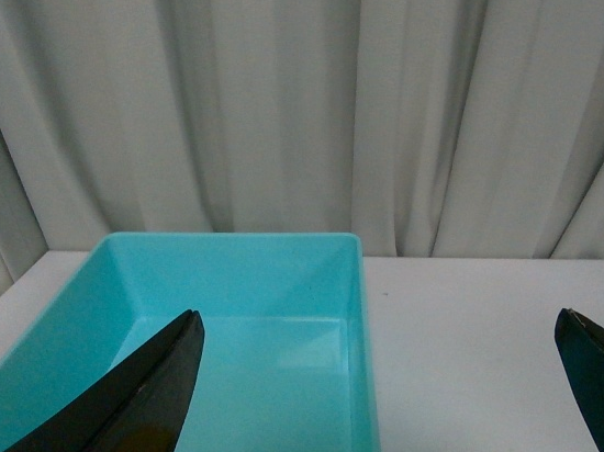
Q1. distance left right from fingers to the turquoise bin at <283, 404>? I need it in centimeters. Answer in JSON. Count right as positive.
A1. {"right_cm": -5.1}

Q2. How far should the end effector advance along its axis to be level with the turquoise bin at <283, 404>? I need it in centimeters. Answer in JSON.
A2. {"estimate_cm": 16.6}

